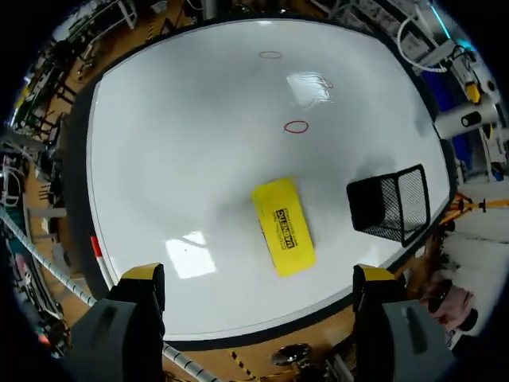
width of the yellow rectangular whiteboard eraser at 276,202: 4.8 centimetres
distance camera to the yellow rectangular whiteboard eraser at 276,202: 18.2 centimetres
